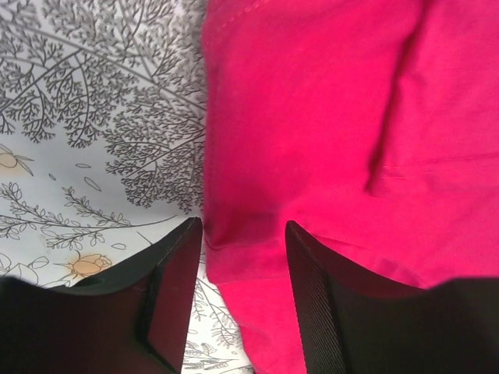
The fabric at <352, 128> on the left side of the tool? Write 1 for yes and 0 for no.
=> 0
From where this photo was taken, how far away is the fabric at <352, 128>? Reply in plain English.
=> Looks like 14.4 cm.
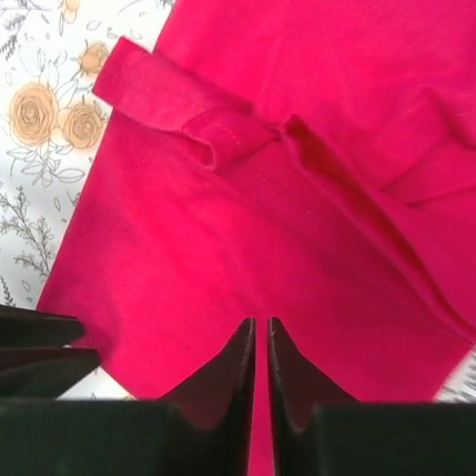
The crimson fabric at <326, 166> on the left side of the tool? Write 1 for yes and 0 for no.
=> 0
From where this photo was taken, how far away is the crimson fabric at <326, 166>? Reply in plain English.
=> Looks like 19.3 cm.
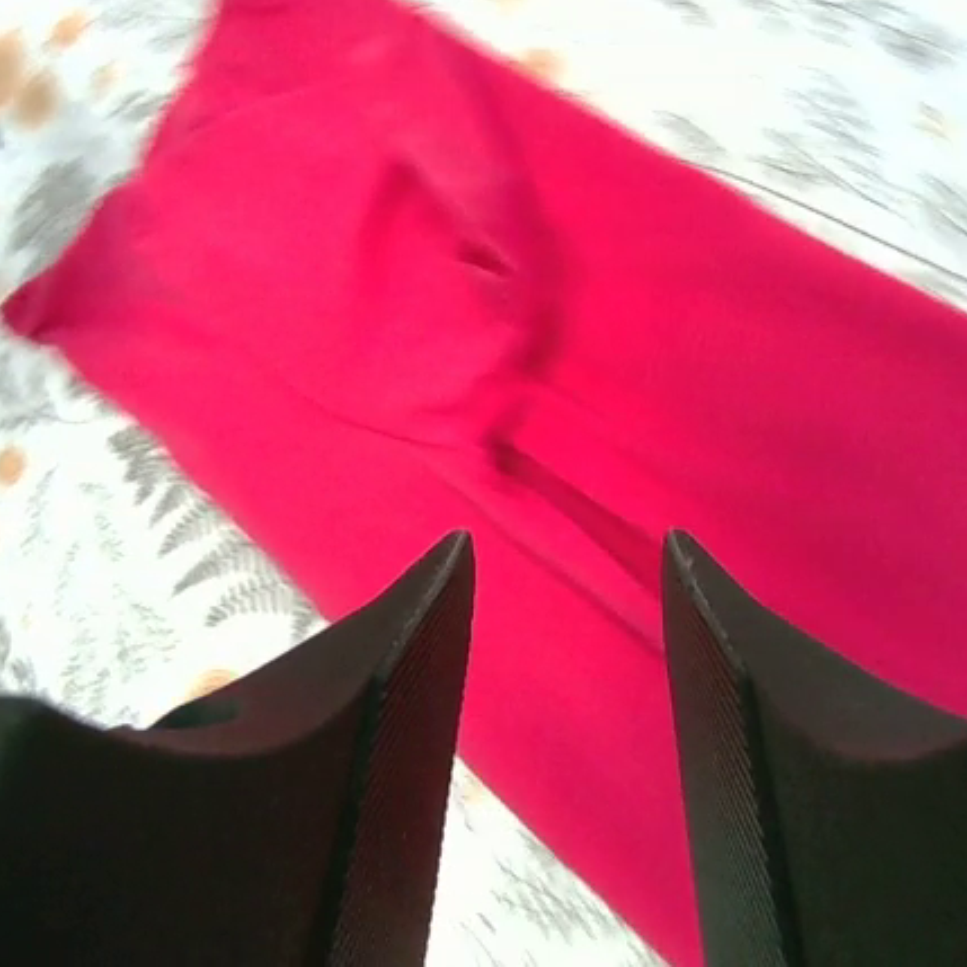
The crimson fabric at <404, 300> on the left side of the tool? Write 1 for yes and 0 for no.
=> 1
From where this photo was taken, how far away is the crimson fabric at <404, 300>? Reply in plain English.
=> Looks like 32.1 cm.
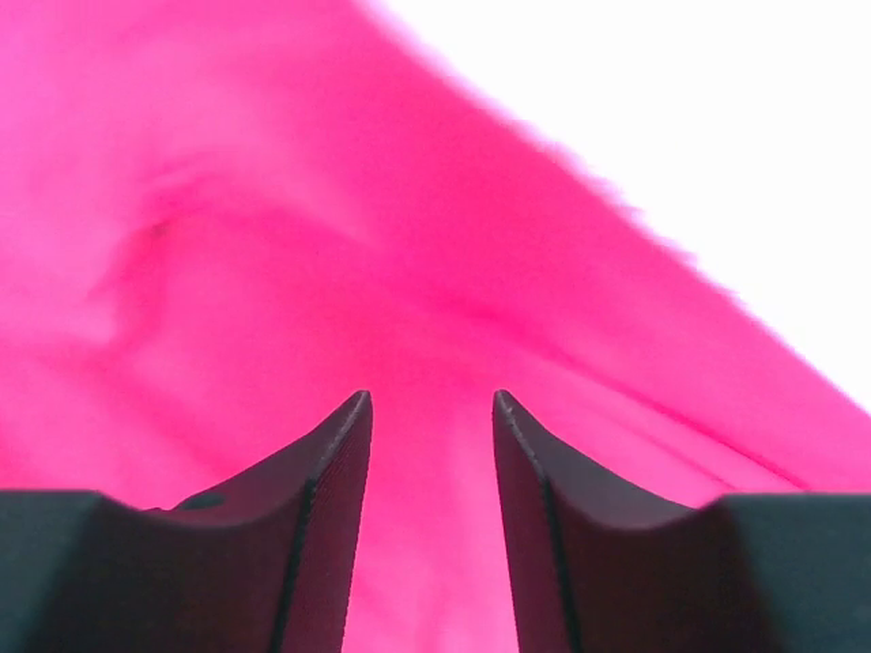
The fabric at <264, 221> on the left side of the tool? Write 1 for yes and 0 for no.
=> 1
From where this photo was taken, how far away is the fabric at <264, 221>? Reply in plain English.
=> Looks like 21.1 cm.
